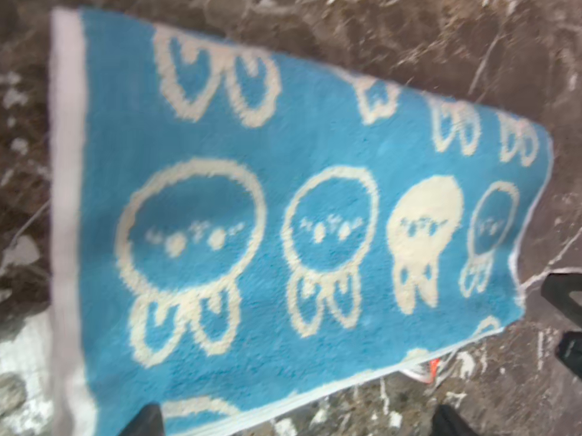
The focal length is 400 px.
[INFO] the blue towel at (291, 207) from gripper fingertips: 2.8 inches
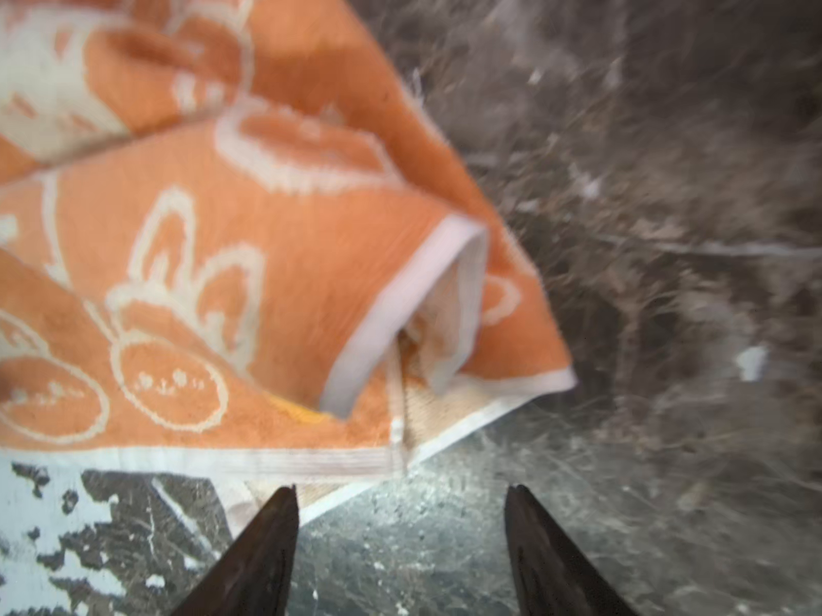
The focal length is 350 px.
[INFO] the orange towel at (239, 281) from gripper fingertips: 2.7 inches
